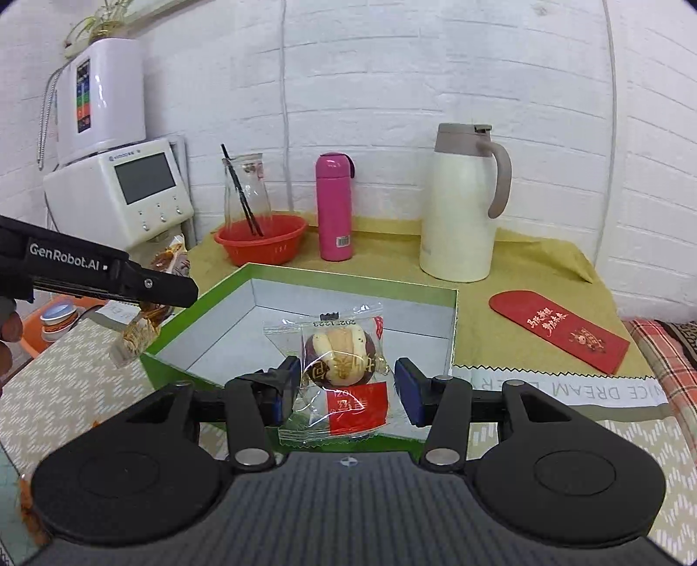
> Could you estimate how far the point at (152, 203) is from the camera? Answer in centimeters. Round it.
63
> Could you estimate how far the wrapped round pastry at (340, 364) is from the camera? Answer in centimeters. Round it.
13
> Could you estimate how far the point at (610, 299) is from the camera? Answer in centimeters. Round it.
46
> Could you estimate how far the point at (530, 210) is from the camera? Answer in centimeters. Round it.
55
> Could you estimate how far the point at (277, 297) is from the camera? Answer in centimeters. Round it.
44
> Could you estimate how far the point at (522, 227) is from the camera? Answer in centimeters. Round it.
57
